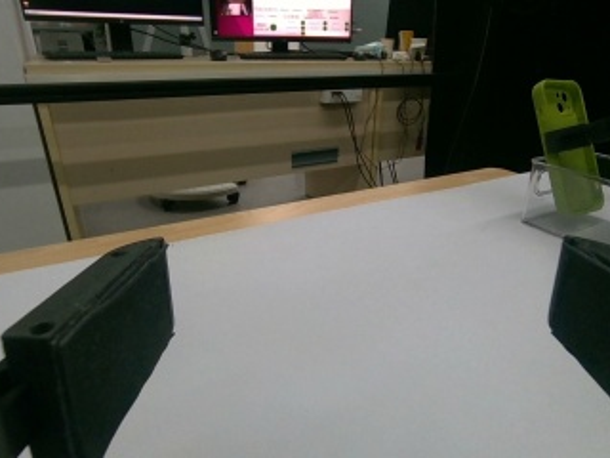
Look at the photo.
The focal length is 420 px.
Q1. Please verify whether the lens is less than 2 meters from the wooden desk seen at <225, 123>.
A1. yes

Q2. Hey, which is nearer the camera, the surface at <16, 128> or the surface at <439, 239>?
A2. surface at <439, 239>

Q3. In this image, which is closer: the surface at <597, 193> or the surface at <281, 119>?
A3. surface at <597, 193>

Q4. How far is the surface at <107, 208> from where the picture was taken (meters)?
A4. 2.07

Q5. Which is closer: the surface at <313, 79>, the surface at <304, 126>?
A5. surface at <313, 79>

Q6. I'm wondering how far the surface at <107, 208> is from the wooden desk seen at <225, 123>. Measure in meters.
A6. 0.99

